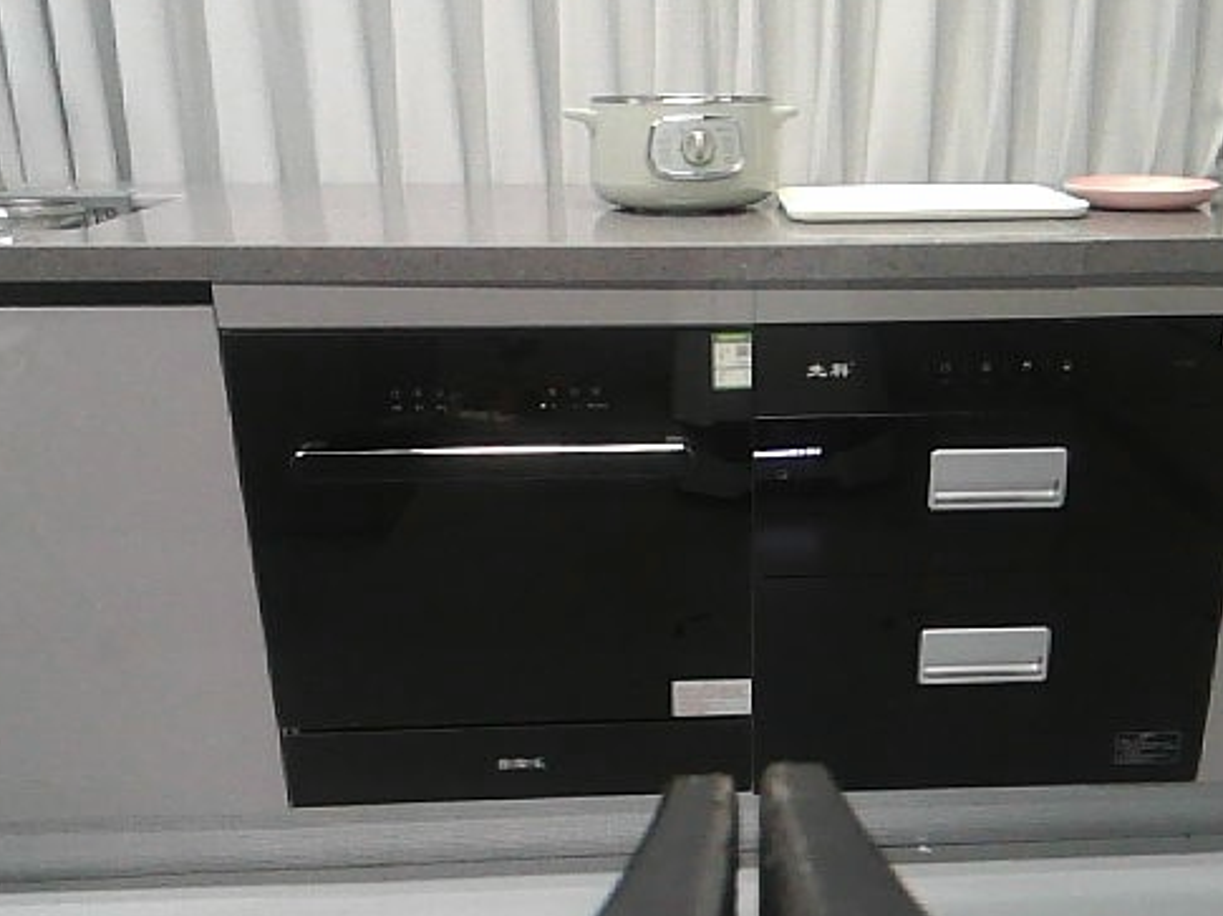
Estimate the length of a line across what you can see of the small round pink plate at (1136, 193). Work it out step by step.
True size ≈ 17.6 cm
Opposite edges: (1070, 193), (1214, 193)
Apparent size = 1214 - 1070 = 144 px
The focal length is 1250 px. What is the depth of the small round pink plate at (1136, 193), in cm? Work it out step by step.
Depth = focal length · true size / apparent size = 1250 · 17.6 / 144 = 152.8 cm
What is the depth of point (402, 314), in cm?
137.5
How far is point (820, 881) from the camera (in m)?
0.09
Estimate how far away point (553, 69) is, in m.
1.89
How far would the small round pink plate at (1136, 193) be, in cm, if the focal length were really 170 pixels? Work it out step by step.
Depth = focal length · true size / apparent size = 170 · 17.6 / 144 = 20.8 cm
